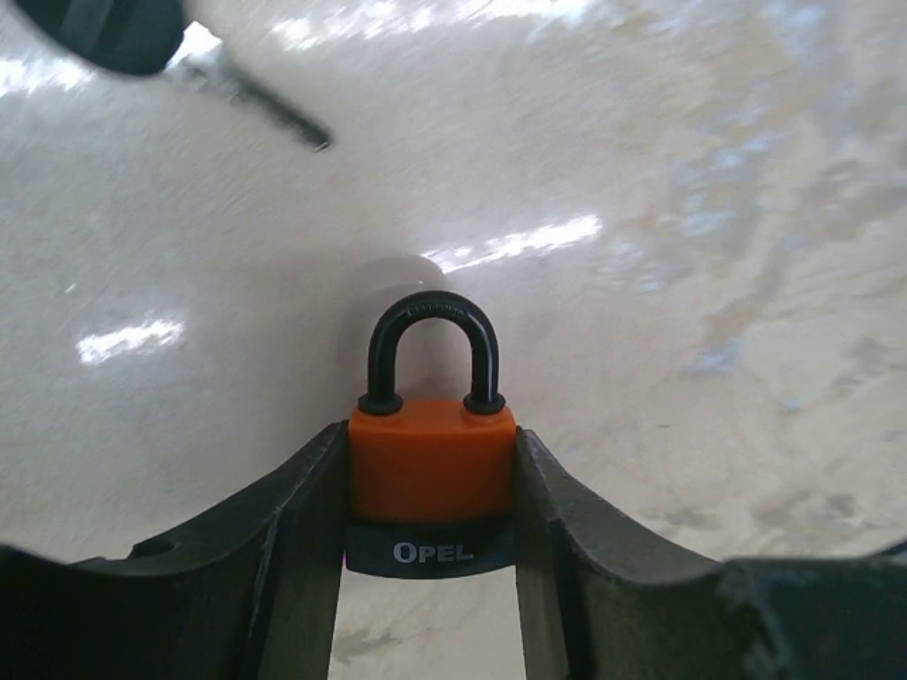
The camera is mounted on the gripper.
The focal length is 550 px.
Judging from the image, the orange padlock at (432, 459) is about 6.9 centimetres long.
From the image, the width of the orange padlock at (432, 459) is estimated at 3.9 centimetres.
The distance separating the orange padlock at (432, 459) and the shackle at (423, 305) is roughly 3.6 centimetres.
